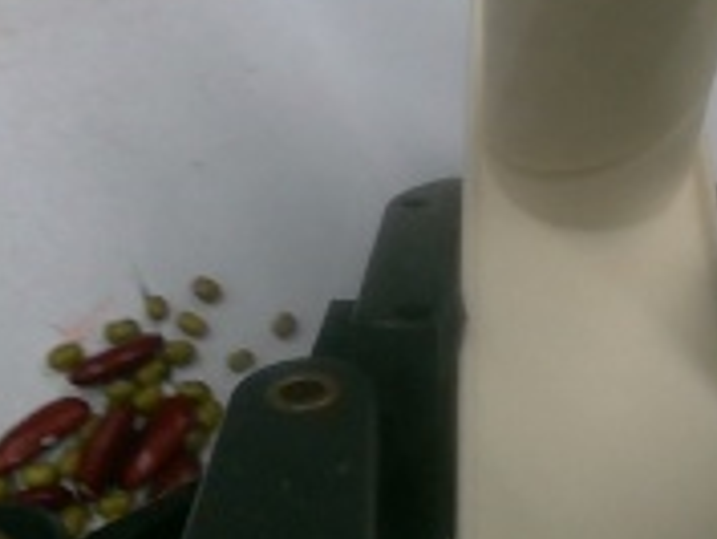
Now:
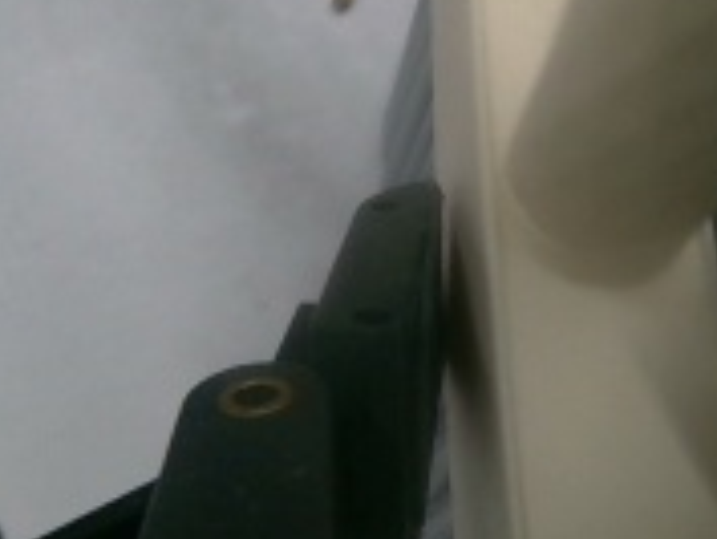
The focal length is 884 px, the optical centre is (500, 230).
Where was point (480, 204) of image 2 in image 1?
moved
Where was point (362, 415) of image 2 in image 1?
on the gripper
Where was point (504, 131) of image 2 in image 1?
moved
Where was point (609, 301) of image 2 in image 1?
moved
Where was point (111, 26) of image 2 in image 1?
out of view
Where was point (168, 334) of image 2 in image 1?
out of view
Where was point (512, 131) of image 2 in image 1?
moved
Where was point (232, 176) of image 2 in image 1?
out of view
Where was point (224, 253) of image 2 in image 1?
out of view
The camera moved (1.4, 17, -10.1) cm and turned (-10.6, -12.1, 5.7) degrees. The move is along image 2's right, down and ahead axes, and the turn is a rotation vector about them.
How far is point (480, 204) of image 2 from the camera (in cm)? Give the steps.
Same point in image 1: it moved, so can't triangulate
Estimated depth ~ 9.2 cm
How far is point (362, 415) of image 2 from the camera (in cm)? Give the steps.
Same point in image 1: it moves with the camera, so can't triangulate
Estimated depth ~ 7.5 cm
